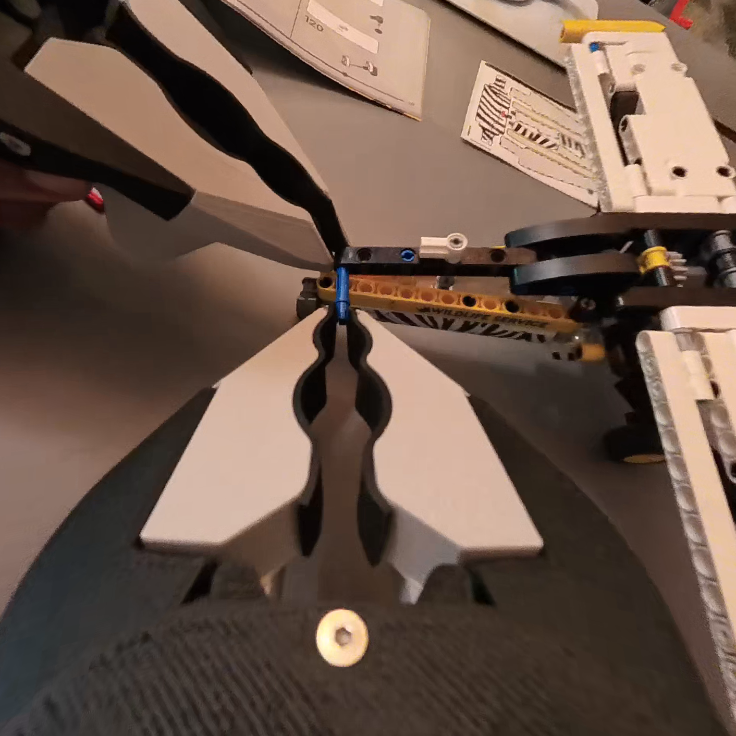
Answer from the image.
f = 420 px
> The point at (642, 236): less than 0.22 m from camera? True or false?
true
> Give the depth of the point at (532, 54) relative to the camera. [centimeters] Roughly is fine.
36 cm
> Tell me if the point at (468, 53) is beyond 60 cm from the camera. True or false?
false
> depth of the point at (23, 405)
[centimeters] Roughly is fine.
15 cm
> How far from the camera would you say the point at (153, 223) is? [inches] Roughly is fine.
5 in
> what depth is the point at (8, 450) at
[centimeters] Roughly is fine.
14 cm
